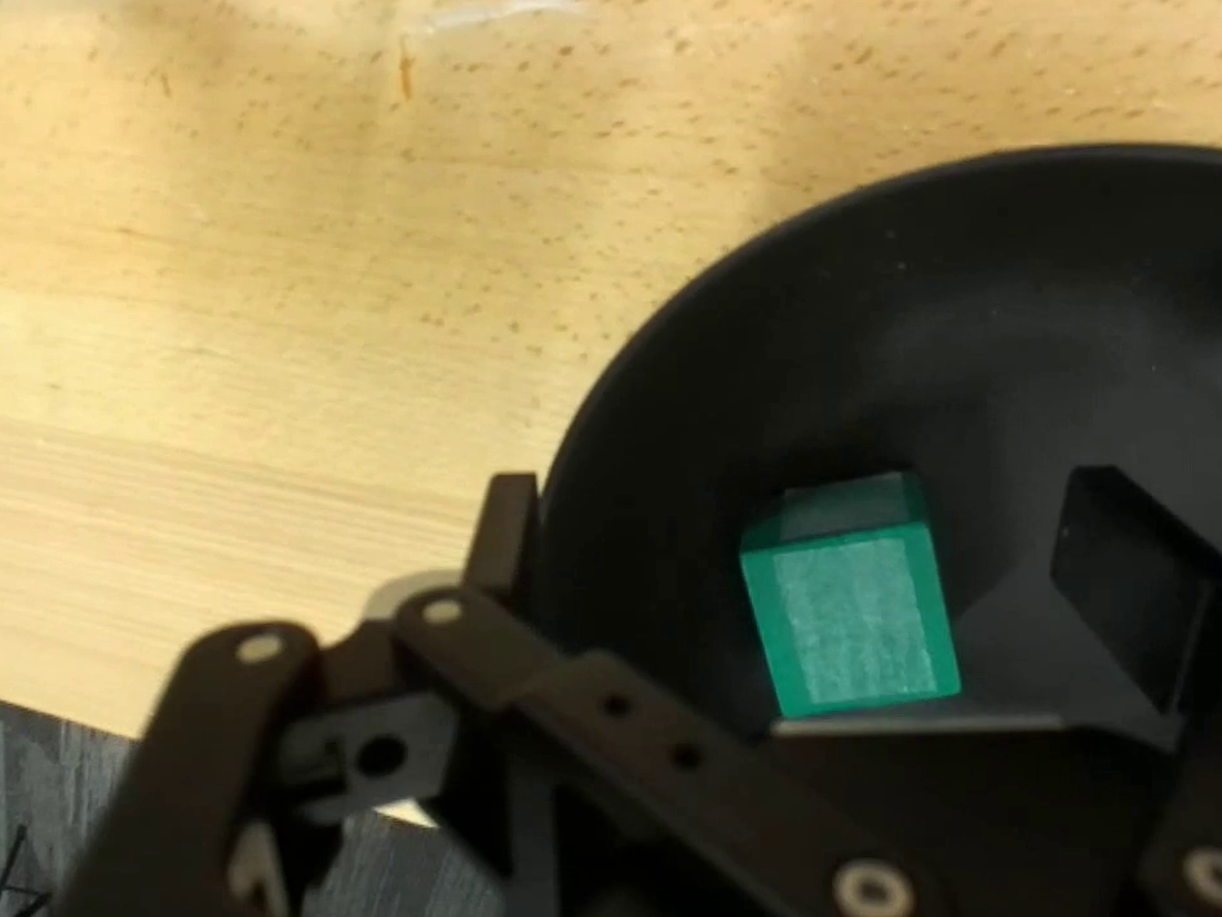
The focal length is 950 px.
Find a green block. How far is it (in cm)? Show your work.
Position in the image: (837, 557)
Opposite edges: (823, 486), (867, 706)
Apparent size = √((867 - 823)² + (706 - 486)²) = 224 px
Real size ≈ 4.7 cm
Distance = focal length · real size / apparent size = 950 · 4.7 / 224 = 19.9 cm
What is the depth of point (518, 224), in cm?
21.4
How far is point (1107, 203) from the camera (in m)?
0.133
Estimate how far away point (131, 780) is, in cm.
8.6
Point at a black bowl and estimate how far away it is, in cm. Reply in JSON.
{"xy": [1187, 314], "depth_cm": 17.0}
